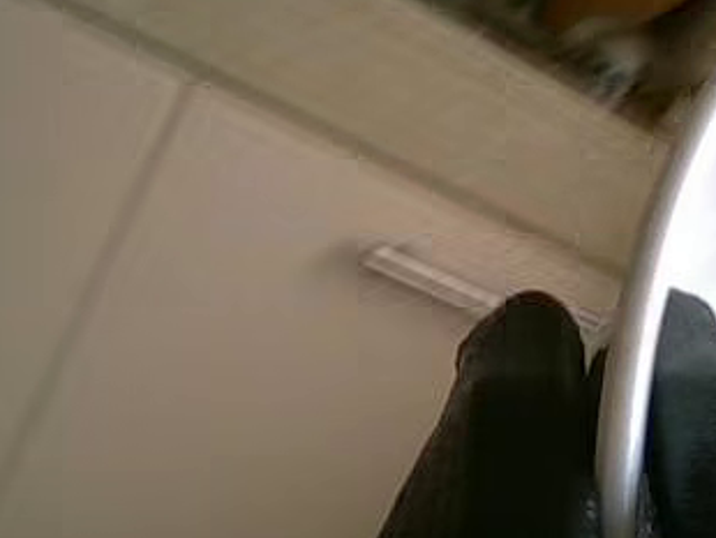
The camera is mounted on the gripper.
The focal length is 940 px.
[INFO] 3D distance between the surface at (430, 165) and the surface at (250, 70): 12 centimetres
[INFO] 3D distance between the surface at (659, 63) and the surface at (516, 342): 77 centimetres
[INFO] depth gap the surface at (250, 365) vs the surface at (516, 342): 54 centimetres
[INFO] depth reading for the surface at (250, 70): 53 centimetres
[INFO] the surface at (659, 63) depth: 78 centimetres
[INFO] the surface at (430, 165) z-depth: 56 centimetres
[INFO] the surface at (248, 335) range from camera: 61 centimetres
